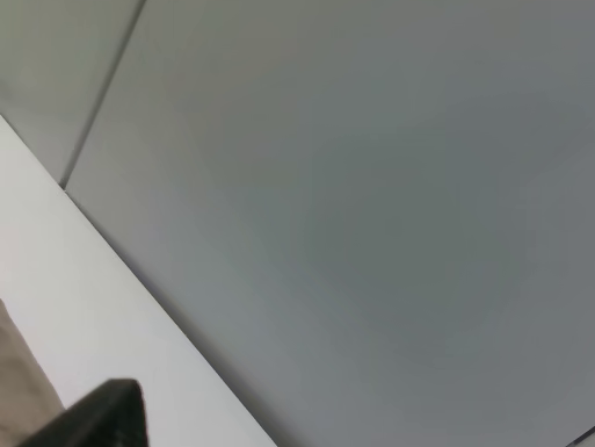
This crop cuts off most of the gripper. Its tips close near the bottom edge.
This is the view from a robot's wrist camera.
How far forward of the tool tip is the jeans seen at (17, 399), along the tool axis (cm)? Digits only.
24.9
which way to nudge the arm for the jeans seen at (17, 399), left or right
left
